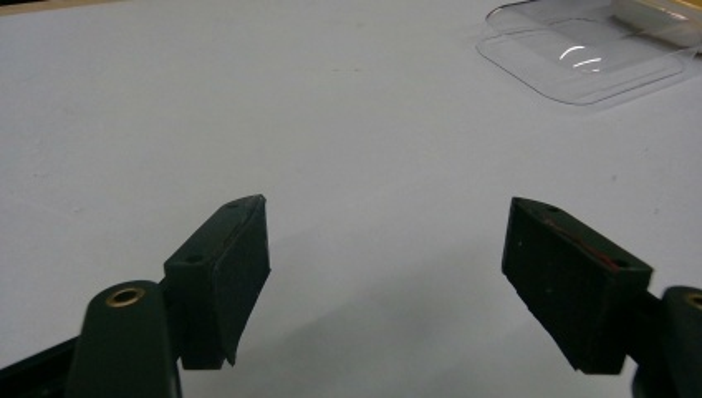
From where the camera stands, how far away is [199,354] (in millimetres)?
71

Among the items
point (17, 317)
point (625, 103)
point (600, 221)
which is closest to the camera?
point (17, 317)

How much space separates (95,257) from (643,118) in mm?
382

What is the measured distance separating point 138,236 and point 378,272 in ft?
0.412

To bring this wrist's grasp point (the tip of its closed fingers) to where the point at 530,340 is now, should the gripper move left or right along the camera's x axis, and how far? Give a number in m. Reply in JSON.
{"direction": "right", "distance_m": 0.074}

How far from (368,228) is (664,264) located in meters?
0.161

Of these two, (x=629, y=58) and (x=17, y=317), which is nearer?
(x=17, y=317)

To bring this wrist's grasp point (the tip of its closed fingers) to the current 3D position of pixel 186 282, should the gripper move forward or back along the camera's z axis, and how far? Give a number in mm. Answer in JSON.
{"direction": "back", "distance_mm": 47}

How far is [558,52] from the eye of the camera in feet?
1.145

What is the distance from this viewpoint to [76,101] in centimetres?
26.3

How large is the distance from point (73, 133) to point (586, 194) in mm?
338

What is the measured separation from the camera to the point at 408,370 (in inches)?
6.13

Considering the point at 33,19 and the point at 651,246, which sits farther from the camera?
the point at 33,19

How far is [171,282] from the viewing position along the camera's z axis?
6.7cm

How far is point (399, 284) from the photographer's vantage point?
0.601ft

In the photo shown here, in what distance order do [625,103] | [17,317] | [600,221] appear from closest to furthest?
[17,317] < [600,221] < [625,103]

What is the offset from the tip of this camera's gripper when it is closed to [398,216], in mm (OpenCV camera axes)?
(18, 3, 99)

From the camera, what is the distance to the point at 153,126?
25.0cm

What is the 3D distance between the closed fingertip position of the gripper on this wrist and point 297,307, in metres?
0.083

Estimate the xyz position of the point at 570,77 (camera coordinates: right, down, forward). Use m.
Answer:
(0.196, -0.109, 0.319)

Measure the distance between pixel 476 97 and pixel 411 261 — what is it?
173 millimetres

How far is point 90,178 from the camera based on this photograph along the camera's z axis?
0.691 ft

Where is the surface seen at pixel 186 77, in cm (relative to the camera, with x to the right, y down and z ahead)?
(-13.9, -10.3, 30.1)

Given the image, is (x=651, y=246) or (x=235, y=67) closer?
(x=651, y=246)

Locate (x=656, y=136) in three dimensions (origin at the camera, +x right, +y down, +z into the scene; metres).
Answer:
(0.228, -0.047, 0.266)

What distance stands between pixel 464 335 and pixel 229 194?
151 mm

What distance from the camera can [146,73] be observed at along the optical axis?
0.299 m
